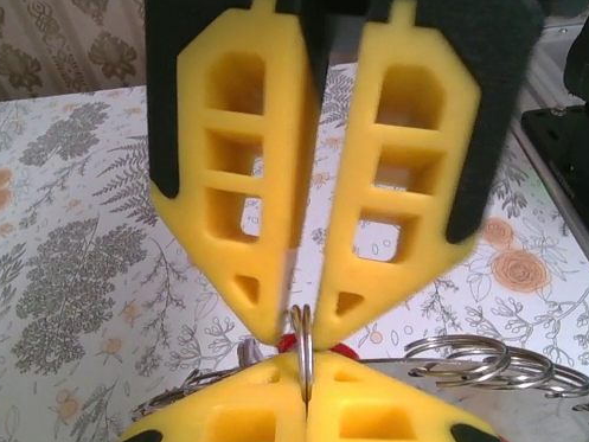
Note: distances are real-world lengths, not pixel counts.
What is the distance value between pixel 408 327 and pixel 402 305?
0.02 meters

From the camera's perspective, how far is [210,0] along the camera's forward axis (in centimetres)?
7.5

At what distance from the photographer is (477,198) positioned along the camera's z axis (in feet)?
0.25

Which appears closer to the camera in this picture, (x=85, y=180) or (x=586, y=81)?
(x=586, y=81)

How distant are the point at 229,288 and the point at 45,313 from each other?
0.34 metres

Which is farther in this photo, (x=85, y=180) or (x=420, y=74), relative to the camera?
(x=85, y=180)

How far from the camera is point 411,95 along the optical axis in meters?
0.08

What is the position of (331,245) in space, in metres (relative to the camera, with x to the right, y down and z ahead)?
(0.007, 0.004, 0.082)

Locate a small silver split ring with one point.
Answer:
(303, 331)

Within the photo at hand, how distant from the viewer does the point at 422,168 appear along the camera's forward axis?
3.24 inches

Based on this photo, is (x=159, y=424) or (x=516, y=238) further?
(x=516, y=238)

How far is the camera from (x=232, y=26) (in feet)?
0.25

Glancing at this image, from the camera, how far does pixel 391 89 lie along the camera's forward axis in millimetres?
79

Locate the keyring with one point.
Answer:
[435,362]

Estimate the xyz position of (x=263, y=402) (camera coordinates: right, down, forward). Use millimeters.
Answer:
(-5, 28, 73)

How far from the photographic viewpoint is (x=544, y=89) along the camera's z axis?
49.8 centimetres

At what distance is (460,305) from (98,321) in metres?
0.27

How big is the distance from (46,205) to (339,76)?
363 millimetres

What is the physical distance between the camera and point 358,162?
7.7 centimetres
